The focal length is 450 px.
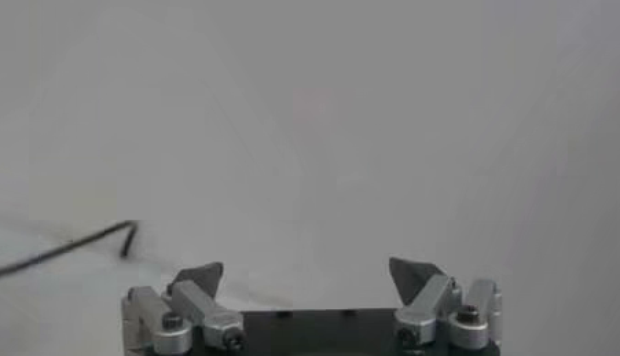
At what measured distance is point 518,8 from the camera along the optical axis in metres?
0.41

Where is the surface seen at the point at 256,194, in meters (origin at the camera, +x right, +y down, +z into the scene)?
(-0.059, 0.018, 0.495)

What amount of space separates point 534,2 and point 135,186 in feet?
1.48

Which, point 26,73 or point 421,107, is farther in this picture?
point 26,73

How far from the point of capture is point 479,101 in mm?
435

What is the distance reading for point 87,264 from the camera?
51.0 centimetres

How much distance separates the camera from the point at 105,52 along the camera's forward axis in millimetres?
486

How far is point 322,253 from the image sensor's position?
0.50 metres

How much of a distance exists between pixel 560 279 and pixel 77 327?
0.47 m

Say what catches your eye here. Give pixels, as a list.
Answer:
- black cord (33, 260)

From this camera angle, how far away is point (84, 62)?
0.49 meters

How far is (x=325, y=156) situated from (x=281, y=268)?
0.14m

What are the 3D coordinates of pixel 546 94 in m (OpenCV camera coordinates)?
(0.219, -0.078, 0.424)

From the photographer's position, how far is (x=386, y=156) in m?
0.46

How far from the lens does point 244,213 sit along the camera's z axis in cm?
50.3

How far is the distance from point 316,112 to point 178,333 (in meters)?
0.34

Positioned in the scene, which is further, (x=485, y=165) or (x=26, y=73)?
(x=26, y=73)

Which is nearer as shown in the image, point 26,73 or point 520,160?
point 520,160
